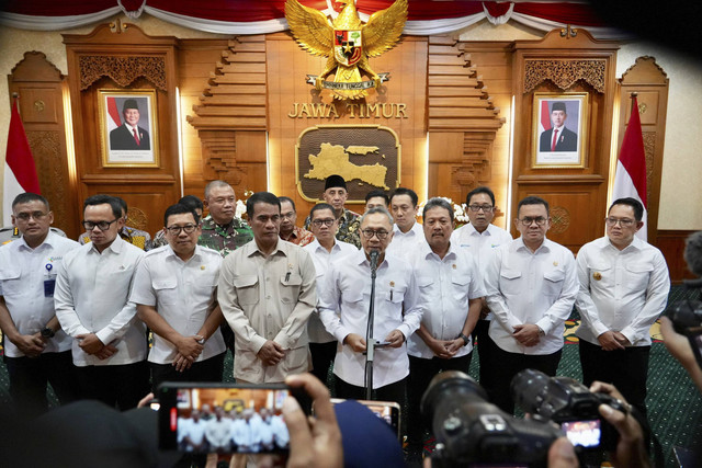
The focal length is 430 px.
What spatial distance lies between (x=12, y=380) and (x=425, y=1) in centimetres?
587

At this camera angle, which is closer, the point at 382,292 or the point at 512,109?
the point at 382,292

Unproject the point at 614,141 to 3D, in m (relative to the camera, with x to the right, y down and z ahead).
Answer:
(3.77, -1.32, 6.16)

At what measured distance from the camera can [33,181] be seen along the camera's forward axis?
205 inches

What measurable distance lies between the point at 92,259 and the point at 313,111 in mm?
4065

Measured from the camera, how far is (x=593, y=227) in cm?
620

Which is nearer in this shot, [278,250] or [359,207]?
[278,250]

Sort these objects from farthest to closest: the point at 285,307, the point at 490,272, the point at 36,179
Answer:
the point at 36,179 > the point at 490,272 > the point at 285,307

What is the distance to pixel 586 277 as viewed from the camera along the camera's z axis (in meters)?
2.71

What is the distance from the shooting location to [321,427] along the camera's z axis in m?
0.81

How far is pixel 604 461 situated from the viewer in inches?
96.7

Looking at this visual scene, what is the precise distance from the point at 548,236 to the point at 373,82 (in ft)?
10.7

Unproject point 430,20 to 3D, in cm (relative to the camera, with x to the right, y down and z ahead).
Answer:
(106, -285, 574)

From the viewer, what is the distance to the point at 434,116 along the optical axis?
5.79 meters

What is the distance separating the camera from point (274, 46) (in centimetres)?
576

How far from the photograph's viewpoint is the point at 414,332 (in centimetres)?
254

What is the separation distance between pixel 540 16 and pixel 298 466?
6655mm

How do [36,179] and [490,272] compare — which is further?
[36,179]

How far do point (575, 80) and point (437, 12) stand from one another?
6.92 feet

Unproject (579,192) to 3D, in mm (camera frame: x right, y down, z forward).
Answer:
(3266, -595, 6145)

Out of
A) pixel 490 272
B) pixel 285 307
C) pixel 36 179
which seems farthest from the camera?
pixel 36 179

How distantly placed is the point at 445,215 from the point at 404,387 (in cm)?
101

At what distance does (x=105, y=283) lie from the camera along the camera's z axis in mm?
2340
